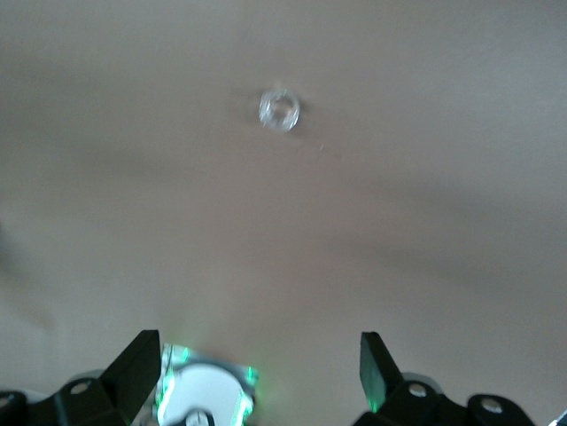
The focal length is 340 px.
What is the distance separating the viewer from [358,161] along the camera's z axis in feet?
1.631

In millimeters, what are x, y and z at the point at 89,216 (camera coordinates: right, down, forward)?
(-327, 3, 569)

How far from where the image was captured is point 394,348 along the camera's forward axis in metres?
0.627

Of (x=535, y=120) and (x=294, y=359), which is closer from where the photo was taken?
(x=535, y=120)

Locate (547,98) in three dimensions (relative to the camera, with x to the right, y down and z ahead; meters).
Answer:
(0.342, -0.152, 0.443)

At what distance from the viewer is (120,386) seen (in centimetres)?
11.4

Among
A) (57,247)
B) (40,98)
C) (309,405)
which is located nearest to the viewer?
(40,98)

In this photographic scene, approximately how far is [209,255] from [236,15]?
1.179 ft

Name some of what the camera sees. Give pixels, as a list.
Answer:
- glass [279,110]

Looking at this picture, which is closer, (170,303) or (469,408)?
(469,408)

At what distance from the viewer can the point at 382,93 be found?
1.502 feet

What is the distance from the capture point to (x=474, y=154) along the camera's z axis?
47.9cm

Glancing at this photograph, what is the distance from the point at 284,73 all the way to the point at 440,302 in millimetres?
446

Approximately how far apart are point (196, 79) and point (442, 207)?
0.401 meters

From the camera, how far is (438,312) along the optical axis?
0.588 m

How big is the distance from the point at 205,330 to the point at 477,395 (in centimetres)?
60.7

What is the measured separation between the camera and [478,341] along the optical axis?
1.988 feet

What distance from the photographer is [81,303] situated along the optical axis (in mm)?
647
